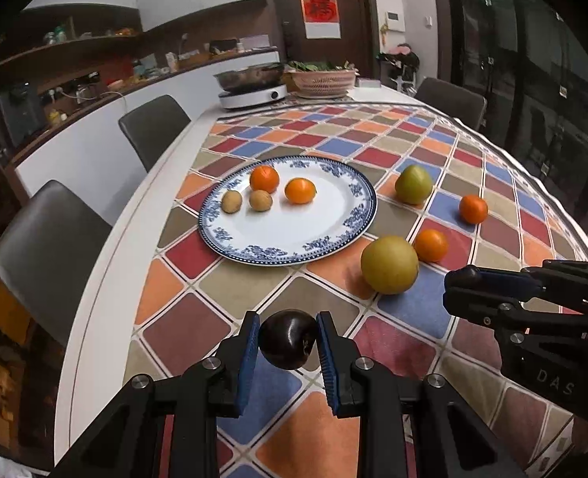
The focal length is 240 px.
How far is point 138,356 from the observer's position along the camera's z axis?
0.17m

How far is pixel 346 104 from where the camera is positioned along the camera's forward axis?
671 mm

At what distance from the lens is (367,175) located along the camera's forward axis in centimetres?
33.7

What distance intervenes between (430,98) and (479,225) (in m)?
0.78

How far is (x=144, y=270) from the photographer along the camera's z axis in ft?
0.81

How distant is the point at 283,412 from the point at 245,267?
141 mm

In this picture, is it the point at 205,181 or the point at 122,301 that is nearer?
the point at 122,301

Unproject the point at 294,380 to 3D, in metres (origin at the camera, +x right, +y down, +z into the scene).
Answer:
(0.001, 0.101, 0.153)

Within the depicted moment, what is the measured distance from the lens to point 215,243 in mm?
247

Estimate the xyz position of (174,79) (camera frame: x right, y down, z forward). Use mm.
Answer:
(-931, -1300, 1455)

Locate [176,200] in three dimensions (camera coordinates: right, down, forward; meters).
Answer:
(-0.182, -0.062, 0.344)

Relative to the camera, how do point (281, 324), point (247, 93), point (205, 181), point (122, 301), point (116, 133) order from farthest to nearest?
point (116, 133)
point (247, 93)
point (205, 181)
point (122, 301)
point (281, 324)

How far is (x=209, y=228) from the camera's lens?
26.7 cm

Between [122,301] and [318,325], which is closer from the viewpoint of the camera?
[318,325]

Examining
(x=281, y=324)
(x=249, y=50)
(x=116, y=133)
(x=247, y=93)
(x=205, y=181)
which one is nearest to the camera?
(x=281, y=324)

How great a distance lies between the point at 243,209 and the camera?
0.981 ft

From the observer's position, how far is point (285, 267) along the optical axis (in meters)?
0.23

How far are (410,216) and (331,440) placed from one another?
0.804 ft

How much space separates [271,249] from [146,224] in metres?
0.22

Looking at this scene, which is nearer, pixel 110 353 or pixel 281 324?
pixel 281 324

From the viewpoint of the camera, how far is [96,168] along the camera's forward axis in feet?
2.45

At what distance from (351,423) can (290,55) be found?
8.325ft

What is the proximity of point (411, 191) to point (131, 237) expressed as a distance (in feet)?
1.25
